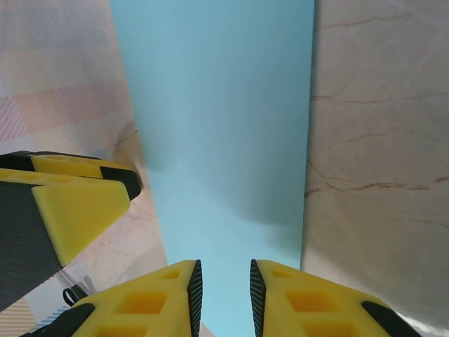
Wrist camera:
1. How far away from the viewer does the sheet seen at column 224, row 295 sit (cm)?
Roughly 15.0cm
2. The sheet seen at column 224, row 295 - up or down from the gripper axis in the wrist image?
Down
